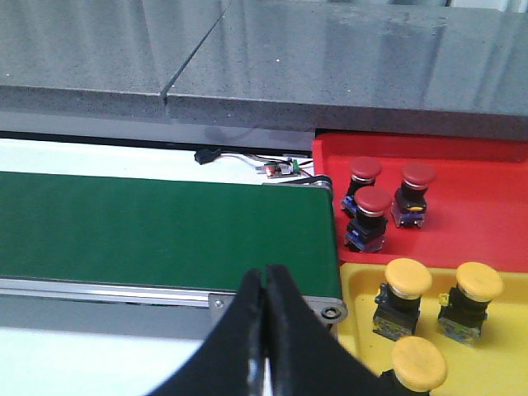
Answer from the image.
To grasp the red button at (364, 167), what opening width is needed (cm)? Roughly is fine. 3 centimetres
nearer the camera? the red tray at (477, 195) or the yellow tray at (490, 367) the yellow tray
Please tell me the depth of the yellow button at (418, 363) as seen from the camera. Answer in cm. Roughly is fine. 28 centimetres
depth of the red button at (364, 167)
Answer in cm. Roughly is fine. 46 centimetres
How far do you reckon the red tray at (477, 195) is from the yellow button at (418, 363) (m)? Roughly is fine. 0.33 metres
